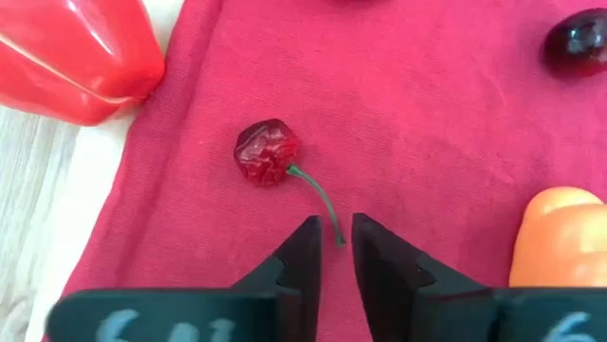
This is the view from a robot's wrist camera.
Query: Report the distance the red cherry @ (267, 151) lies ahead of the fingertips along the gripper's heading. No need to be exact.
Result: 1 centimetre
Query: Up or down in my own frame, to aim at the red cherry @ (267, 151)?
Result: Up
